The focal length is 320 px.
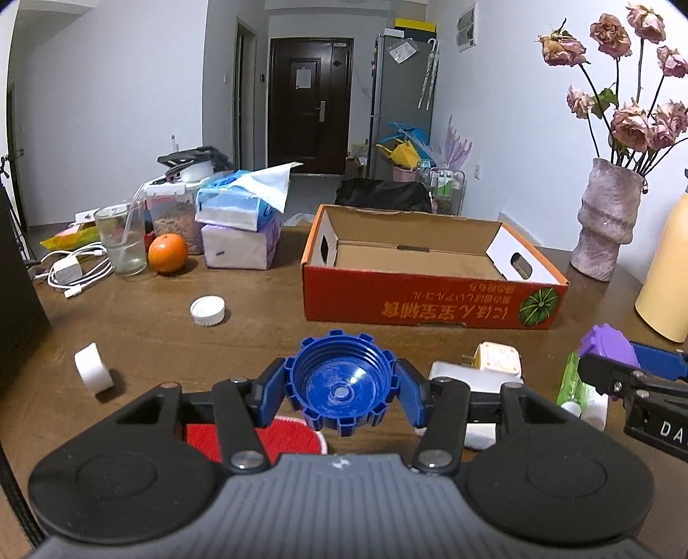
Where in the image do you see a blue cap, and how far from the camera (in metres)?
[340, 385], 0.148 metres

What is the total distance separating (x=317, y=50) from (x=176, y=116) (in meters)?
2.594

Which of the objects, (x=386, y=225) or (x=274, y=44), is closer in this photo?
(x=386, y=225)

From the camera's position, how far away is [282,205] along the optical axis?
0.455 meters

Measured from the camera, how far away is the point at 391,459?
6.0cm

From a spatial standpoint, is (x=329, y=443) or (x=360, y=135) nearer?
(x=329, y=443)

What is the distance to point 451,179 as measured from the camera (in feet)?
5.848

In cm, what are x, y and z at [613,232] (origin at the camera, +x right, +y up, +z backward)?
(51.4, 10.2, -44.2)

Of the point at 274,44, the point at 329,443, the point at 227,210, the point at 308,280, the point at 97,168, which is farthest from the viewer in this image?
the point at 274,44

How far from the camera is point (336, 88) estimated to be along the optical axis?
3897 mm

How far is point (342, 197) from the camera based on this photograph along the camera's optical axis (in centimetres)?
147.2

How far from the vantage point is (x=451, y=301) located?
339mm

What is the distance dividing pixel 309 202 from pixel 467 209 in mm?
1879

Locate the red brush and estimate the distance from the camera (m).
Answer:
(275, 434), 0.200 m

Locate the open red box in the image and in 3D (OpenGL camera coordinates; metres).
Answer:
[430, 293], at (0.093, -0.007, -0.334)

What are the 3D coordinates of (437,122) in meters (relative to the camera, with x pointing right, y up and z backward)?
(0.823, 1.425, -2.451)

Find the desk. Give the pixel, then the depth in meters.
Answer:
(258, 327), 0.345 meters

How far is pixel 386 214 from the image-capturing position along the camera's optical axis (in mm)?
521

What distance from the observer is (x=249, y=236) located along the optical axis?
1.410 feet

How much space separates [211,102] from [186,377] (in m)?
2.819

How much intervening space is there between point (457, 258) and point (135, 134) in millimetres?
2867
